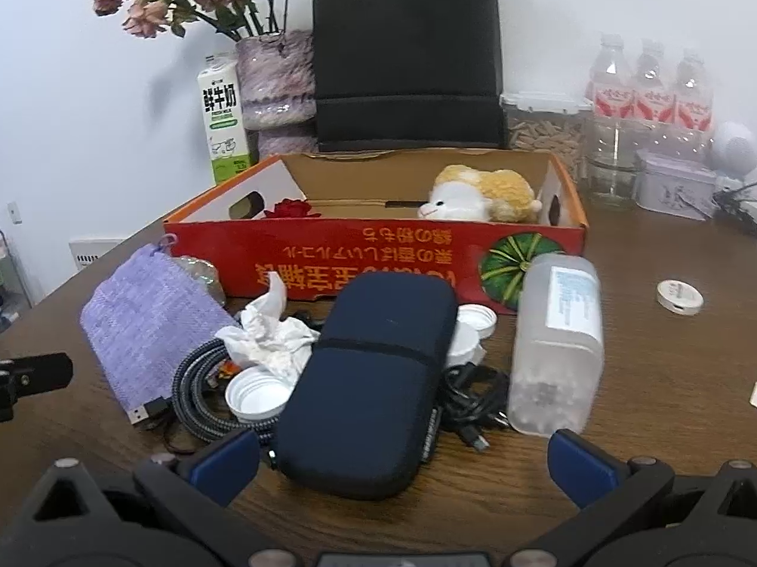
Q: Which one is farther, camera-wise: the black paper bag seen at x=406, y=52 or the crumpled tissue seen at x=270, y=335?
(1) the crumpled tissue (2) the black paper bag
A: (2)
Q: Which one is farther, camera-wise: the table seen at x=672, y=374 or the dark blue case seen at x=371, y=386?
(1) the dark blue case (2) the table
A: (2)
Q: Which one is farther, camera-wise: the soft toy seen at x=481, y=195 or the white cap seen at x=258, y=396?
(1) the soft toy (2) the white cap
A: (1)
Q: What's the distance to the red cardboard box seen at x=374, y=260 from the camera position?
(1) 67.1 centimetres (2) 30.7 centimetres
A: (2)
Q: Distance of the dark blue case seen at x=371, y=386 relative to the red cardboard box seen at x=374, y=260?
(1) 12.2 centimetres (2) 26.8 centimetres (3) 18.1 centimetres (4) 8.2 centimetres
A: (1)
